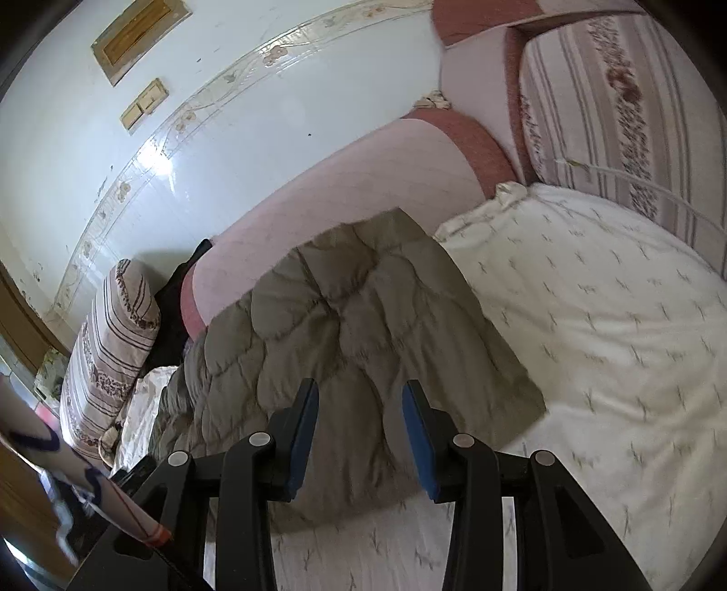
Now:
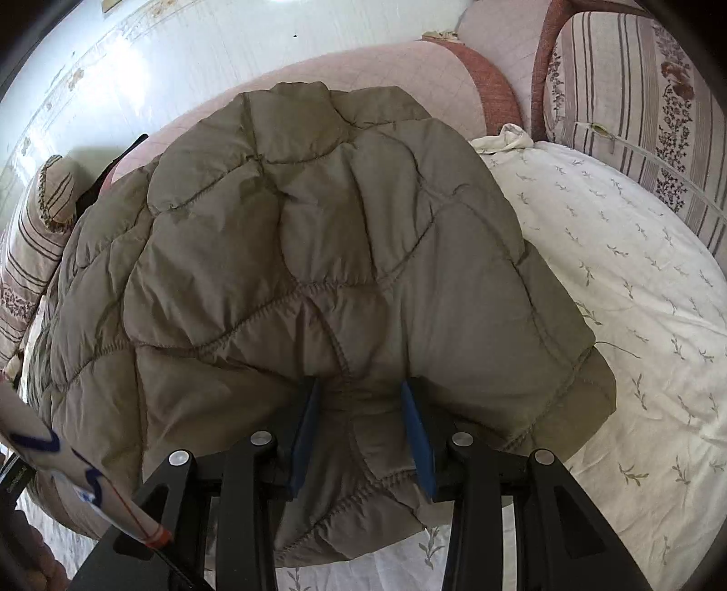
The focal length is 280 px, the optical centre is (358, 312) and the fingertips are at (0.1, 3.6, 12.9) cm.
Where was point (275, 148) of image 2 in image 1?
[333, 292]
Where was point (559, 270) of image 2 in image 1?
[529, 322]
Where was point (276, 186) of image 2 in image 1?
[337, 314]
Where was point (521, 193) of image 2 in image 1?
[510, 258]
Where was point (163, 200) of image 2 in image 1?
[269, 332]
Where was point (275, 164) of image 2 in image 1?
[334, 301]
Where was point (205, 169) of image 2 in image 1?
[293, 312]
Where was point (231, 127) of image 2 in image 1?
[299, 279]
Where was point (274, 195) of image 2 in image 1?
[336, 320]
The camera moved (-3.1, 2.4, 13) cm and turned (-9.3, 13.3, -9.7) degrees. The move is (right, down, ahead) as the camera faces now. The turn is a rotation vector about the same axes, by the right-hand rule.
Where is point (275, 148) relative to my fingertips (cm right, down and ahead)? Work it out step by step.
Match in image 1: (333, 292)
Lens distortion: too large to triangulate
Depth ≈ 14.5 cm
Right of the camera ≈ -5.1 cm
Down from the camera ≈ -10.1 cm
Offset = (right, down, depth) - fingertips = (-5.1, -10.1, 14.5) - (0.1, 3.6, 12.9) = (-5.2, -13.7, 1.6) cm
Is that point where the fingertips would close? no
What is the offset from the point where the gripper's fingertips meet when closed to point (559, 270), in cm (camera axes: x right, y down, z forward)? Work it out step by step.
Match in image 1: (529, 322)
Lens distortion: too large to triangulate
Depth ≈ 17.3 cm
Right of the camera ≈ 15.5 cm
Down from the camera ≈ -3.3 cm
Offset = (right, down, depth) - fingertips = (15.5, -3.3, 17.3) - (0.1, 3.6, 12.9) = (15.4, -6.9, 4.4) cm
Is that point where the fingertips would close? no
